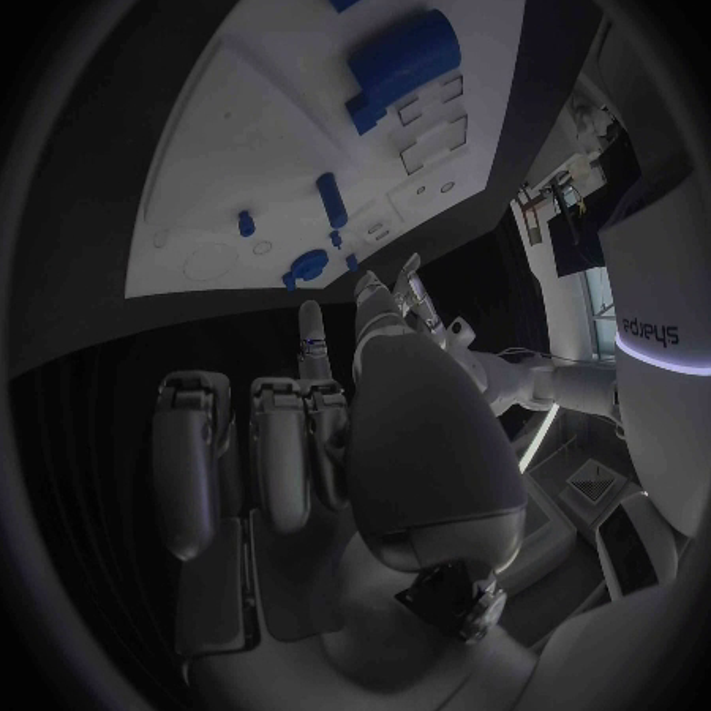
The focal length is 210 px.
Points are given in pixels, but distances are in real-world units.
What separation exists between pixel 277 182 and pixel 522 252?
6.310ft

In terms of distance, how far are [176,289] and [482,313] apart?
1487 millimetres

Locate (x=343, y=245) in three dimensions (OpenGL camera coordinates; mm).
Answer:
(-20, 147, -336)

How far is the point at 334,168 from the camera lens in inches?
6.02

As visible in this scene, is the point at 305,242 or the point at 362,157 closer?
the point at 362,157

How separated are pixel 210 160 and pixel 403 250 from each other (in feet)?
1.552

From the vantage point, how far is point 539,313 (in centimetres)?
135.1

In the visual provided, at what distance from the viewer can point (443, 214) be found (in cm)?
36.6

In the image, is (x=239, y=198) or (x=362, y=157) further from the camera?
(x=362, y=157)

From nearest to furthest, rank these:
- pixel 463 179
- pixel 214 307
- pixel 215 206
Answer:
pixel 215 206 < pixel 463 179 < pixel 214 307

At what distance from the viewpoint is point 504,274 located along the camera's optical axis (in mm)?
1298

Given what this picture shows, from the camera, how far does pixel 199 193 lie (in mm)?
107

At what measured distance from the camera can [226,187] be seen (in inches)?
4.61

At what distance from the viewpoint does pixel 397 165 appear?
7.72 inches

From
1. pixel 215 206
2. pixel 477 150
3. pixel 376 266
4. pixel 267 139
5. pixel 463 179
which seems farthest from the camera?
pixel 376 266

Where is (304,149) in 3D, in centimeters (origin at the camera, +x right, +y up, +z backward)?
(-3.7, 11.9, -12.3)

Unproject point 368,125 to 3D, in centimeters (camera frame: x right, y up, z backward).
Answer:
(0.9, 13.5, -12.1)

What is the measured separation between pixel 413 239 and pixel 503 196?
232 millimetres

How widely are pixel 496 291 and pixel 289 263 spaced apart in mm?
1493

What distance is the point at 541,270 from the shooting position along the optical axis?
2095 mm

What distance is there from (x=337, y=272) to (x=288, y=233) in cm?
24.4

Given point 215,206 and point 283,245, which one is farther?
point 283,245

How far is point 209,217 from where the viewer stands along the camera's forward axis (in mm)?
131
